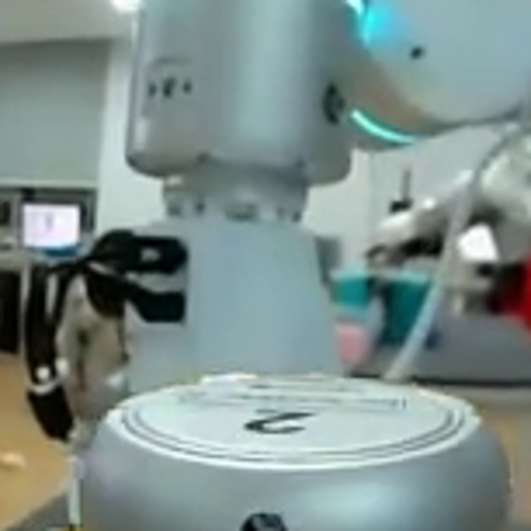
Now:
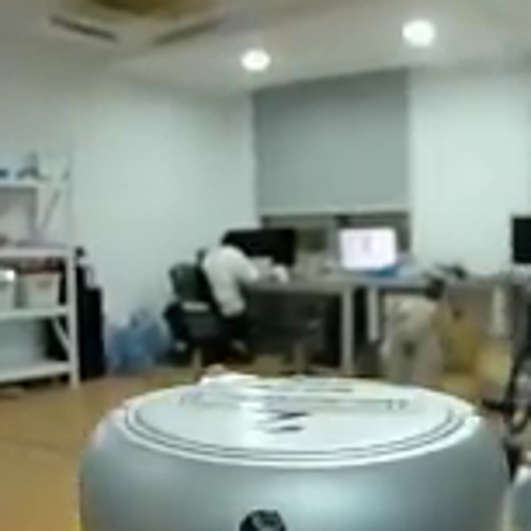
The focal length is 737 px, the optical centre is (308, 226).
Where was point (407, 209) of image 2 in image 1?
[93, 187]
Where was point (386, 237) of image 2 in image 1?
[70, 215]
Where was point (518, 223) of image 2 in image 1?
hidden
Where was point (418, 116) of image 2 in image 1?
[113, 89]
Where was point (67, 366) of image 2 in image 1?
out of view
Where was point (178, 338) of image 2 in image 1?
out of view
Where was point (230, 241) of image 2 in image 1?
out of view
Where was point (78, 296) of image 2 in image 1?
out of view
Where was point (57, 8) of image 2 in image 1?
out of view
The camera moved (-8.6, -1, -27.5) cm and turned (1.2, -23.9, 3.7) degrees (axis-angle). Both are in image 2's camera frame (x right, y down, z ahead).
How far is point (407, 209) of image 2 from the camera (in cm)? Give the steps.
Match in image 1: (93, 187)
Lens distortion: too large to triangulate
Depth by eye ≈ 539.7 cm
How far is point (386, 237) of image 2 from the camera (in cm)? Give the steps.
Match in image 1: (70, 215)
Lens distortion: too large to triangulate
Depth by eye ≈ 530.9 cm
